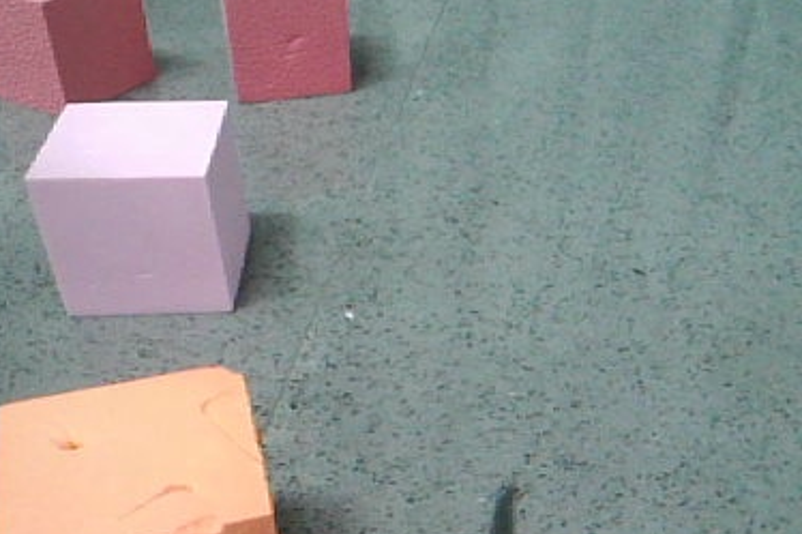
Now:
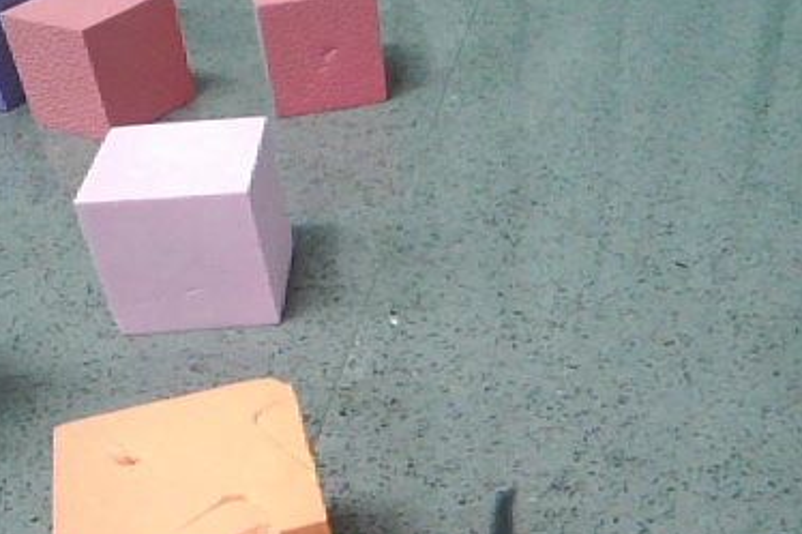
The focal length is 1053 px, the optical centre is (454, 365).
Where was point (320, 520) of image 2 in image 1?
[266, 513]
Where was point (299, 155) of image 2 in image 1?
[259, 142]
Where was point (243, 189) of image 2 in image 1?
[201, 174]
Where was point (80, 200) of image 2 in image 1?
[32, 176]
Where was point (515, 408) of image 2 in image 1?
[468, 408]
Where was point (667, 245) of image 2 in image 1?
[626, 251]
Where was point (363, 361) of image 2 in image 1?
[316, 353]
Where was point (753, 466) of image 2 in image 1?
[701, 475]
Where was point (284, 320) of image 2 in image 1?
[237, 309]
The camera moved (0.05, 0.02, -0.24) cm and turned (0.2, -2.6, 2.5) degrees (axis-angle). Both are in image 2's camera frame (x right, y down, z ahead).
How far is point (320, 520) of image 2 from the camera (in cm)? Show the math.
In image 1: (266, 513)
Lens distortion: small
With the camera's turn undone = (266, 513) rotated by (-0.2, 2.6, -2.5) degrees = (321, 523)
Shift in y = 523 - 520 = 3 px, too small to triangulate
Depth by eye ≈ 24.9 cm
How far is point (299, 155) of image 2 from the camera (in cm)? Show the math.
In image 1: (259, 142)
Lens distortion: small
With the camera's turn undone = (259, 142) rotated by (-0.2, 2.6, -2.5) degrees = (299, 155)
Shift in x = 299 - 299 = 0 px, too small to triangulate
Depth by eye ≈ 52.3 cm
